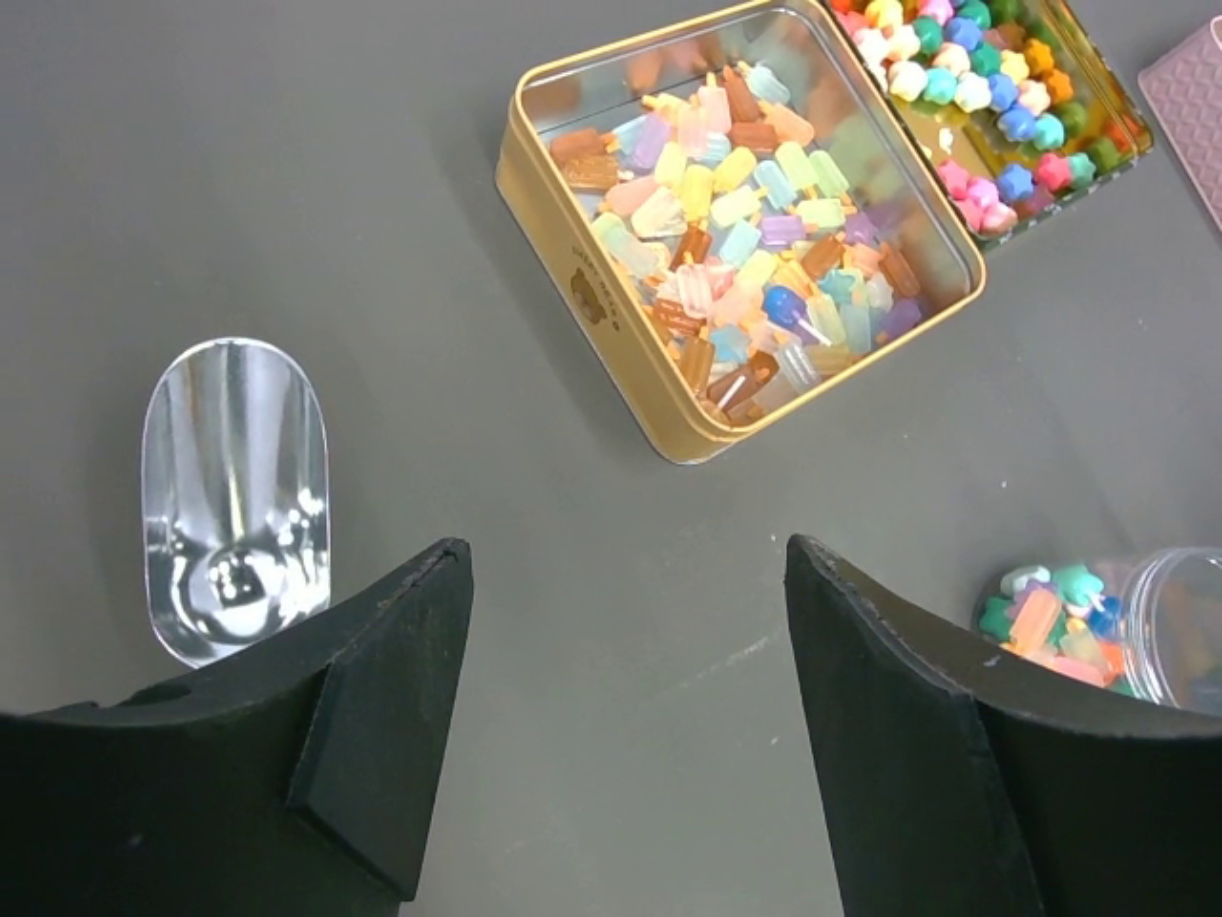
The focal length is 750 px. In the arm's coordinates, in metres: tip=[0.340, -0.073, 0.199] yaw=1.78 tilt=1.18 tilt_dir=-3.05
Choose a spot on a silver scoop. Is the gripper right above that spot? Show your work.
Silver scoop: pixel (235, 497)
Where the gripper would land: (511, 623)
Error right in the image: about -0.104 m
Error up in the image: about 0.038 m
Image right, in the arm's axes = (cos(yaw), sin(yaw)) = (cos(1.78), sin(1.78)) = (-0.208, 0.978)
Image up, in the arm's axes = (-sin(yaw), cos(yaw)) = (-0.978, -0.208)
Move = error right * image right + error up * image up = -0.104 * (-0.208, 0.978) + 0.038 * (-0.978, -0.208) = (-0.016, -0.110) m
Goal = tip + move = (0.340, -0.073) + (-0.016, -0.110) = (0.324, -0.183) m
Length of the move = sqrt((-0.016)^2 + (-0.110)^2) = 0.111 m
Lined up (within 0.02 m)? 0.111 >= 0.02, so no
